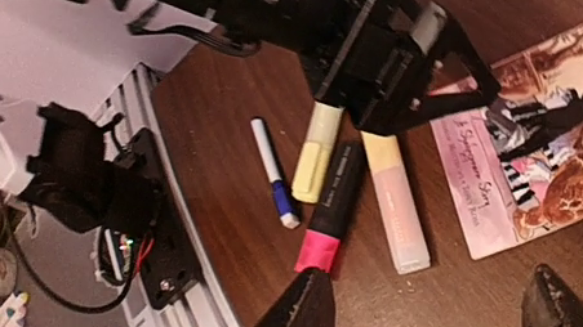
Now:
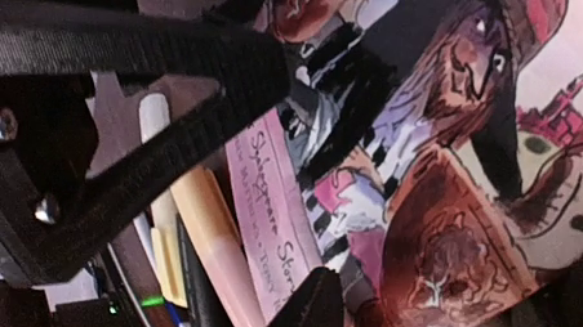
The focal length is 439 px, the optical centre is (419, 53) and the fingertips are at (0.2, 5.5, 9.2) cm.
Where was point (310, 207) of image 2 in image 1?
[506, 169]
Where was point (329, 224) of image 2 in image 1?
[518, 177]
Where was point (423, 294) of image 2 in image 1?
[562, 204]
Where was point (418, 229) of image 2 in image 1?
[564, 183]
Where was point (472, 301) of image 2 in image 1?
[581, 208]
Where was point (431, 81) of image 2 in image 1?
[577, 136]
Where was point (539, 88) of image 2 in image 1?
out of view
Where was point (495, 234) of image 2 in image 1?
out of view
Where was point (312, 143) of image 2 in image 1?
[511, 144]
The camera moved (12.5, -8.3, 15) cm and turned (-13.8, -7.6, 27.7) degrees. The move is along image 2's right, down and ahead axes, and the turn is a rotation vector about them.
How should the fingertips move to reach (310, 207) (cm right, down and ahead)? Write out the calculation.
In image 1: (506, 169)
Lens distortion: significant, but it mostly cancels in the depth
Corrected for the turn = (506, 169) rotated by (13.8, 7.6, -27.7) degrees = (584, -1)
Shift in x = 584 - 310 = 274 px
Pixels from centre = 584 - 419 = 165 px
Depth = (focal length * move right - pixels from centre * move ahead) / shift = (439 * 12.5 - 165 * 15) / 274 = (5487.5 - 2475) / 274 = 3012.5 / 274 = 11.0 cm
Right of the camera ≈ -2.9 cm
Down from the camera ≈ 4.1 cm
From the fingertips = (right, down, depth) - fingertips = (-2.9, 4.1, 11.0) - (0.2, 5.5, 9.2) = (-3.1, -1.4, 1.8) cm
Between the fingers? no
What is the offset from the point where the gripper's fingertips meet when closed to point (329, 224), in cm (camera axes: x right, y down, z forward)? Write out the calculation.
In image 1: (518, 177)
Lens distortion: significant, but it mostly cancels in the depth
Corrected for the turn = (518, 177) rotated by (13.8, 7.6, -27.7) degrees = (599, 0)
Shift in x = 599 - 329 = 270 px
Pixels from centre = 599 - 419 = 180 px
Depth = (focal length * move right - pixels from centre * move ahead) / shift = (439 * 12.5 - 180 * 15) / 270 = (5487.5 - 2700) / 270 = 2787.5 / 270 = 10.3 cm
Right of the camera ≈ -2.3 cm
Down from the camera ≈ 4.3 cm
From the fingertips = (right, down, depth) - fingertips = (-2.3, 4.3, 10.3) - (0.2, 5.5, 9.2) = (-2.5, -1.2, 1.1) cm
Between the fingers? maybe
